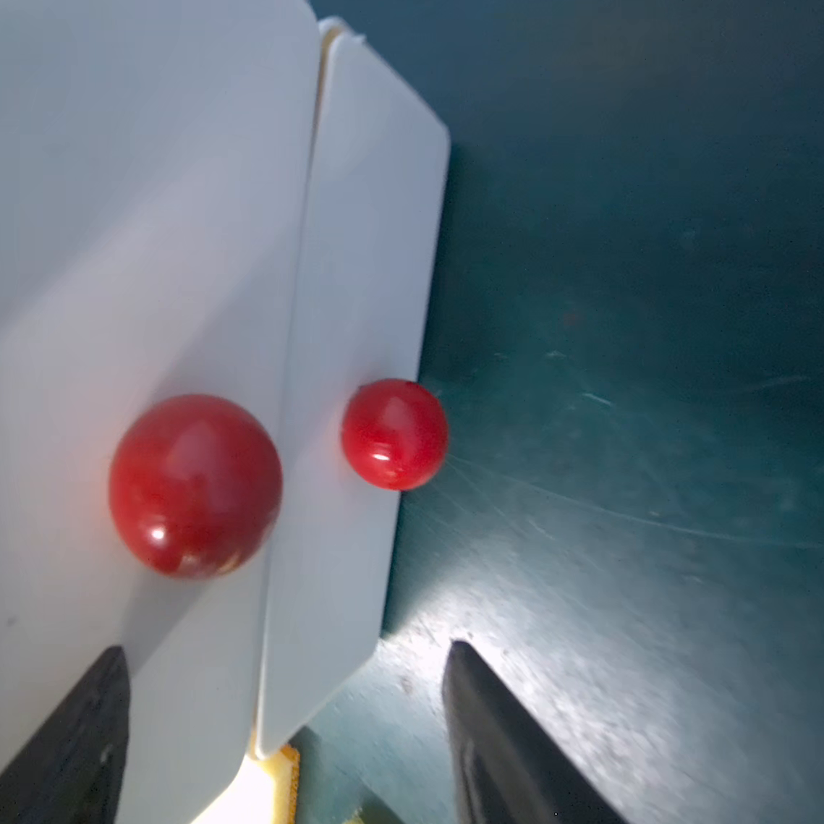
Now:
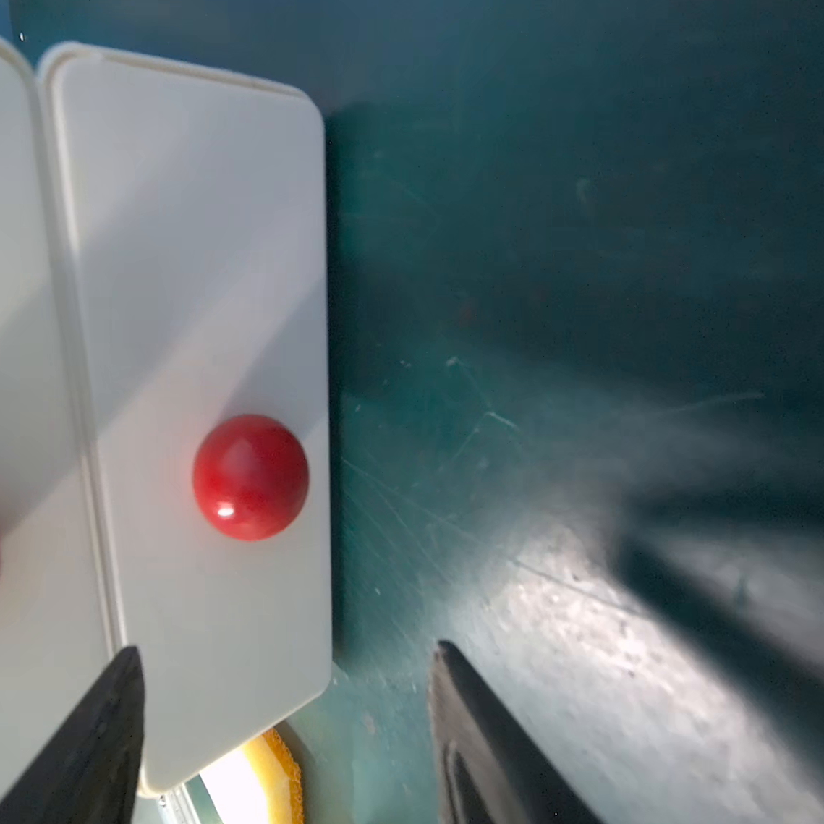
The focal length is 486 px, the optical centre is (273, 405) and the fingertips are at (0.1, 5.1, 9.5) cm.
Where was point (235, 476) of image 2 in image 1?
[394, 430]
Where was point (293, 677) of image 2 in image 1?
[349, 645]
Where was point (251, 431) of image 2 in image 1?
[404, 393]
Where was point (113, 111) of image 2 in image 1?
[358, 92]
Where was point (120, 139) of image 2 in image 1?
[357, 117]
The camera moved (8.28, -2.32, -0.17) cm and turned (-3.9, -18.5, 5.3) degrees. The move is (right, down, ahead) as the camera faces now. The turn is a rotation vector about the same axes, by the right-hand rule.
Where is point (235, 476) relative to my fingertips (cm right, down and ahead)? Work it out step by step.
Same point in image 1: (394, 430)
Lens distortion: small
With the camera's turn undone = (394, 430) rotated by (3.9, 18.5, -5.3) degrees = (583, 377)
Disparity in x = 583 - 235 = 348 px
Pixels from centre = 583 - 273 = 310 px
Depth = (focal length * move right - pixels from centre * move ahead) / disparity = (486 * 8.28 - 310 * (-0.17)) / 348 = (4024.08 - (-52.7)) / 348 = 4076.78 / 348 = 11.7 cm
Right of the camera = (x - centre x) * depth / focal length = (235 - 273) * 11.7 / 486 = -0.9 cm
Down from the camera = (y - centre y) * depth / focal length = (476 - 405) * 11.7 / 486 = 1.7 cm
From the fingertips = (right, down, depth) - fingertips = (-0.9, 1.7, 11.7) - (0.1, 5.1, 9.5) = (-1.0, -3.4, 2.2) cm
Is that point where the fingertips would close? no
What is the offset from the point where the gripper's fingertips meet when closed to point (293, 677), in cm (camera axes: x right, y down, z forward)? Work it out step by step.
Same point in image 1: (349, 645)
Lens distortion: small
With the camera's turn undone = (349, 645) rotated by (3.9, 18.5, -5.3) degrees = (543, 614)
Disparity in x = 543 - 293 = 250 px
Pixels from centre = 543 - 273 = 270 px
Depth = (focal length * move right - pixels from centre * move ahead) / disparity = (486 * 8.28 - 270 * (-0.17)) / 250 = (4024.08 - (-45.9)) / 250 = 4069.98 / 250 = 16.3 cm
Right of the camera ~ 0.7 cm
Down from the camera ~ 8.5 cm
From the fingertips = (right, down, depth) - fingertips = (0.7, 8.5, 16.3) - (0.1, 5.1, 9.5) = (0.6, 3.4, 6.8) cm
Is that point where the fingertips would close? no
